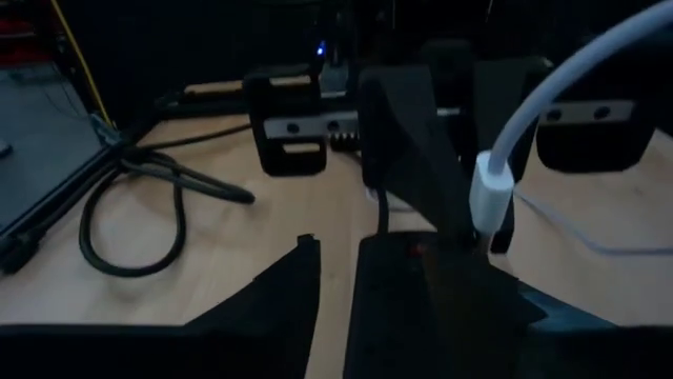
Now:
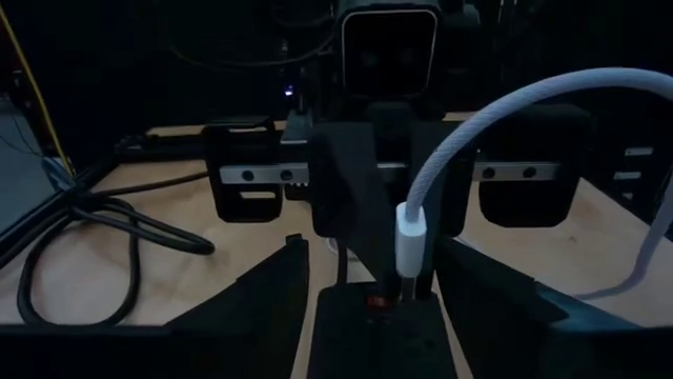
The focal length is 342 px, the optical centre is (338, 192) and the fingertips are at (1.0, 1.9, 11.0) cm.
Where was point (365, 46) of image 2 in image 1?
out of view
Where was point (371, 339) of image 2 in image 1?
[415, 286]
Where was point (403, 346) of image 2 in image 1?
[451, 294]
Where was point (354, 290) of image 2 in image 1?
[397, 239]
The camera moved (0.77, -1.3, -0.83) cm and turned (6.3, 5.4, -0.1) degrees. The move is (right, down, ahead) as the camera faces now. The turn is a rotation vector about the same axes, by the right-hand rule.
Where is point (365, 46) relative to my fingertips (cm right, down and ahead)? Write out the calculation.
Same point in image 1: out of view, so can't triangulate
Estimated depth ~ 16.5 cm
Right of the camera = (x - centre x) * depth / focal length = (365 - 338) * 16.5 / 342 = 1.3 cm
Down from the camera = (y - centre y) * depth / focal length = (46 - 192) * 16.5 / 342 = -7.0 cm
Offset = (right, down, depth) - fingertips = (1.3, -7.0, 16.5) - (1.0, 1.9, 11.0) = (0.3, -8.9, 5.5) cm
Between the fingers? no
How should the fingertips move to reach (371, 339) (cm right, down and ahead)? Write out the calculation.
Same point in image 1: (415, 286)
Lens distortion: small
With the camera's turn undone = (415, 286) rotated by (-6.3, -5.4, 0.1) degrees = (384, 326)
Shift in x = 384 - 371 = 13 px
Pixels from centre = 384 - 338 = 46 px
Depth = (focal length * move right - pixels from centre * move ahead) / shift = (342 * 0.77 - 46 * (-0.83)) / 13 = (263.34 - (-38.18)) / 13 = 301.52 / 13 = 23.2 cm
Right of the camera = (x - centre x) * depth / focal length = (371 - 338) * 23.2 / 342 = 2.2 cm
Down from the camera = (y - centre y) * depth / focal length = (339 - 192) * 23.2 / 342 = 10.0 cm
Offset = (right, down, depth) - fingertips = (2.2, 10.0, 23.2) - (1.0, 1.9, 11.0) = (1.2, 8.1, 12.2) cm
Between the fingers? no
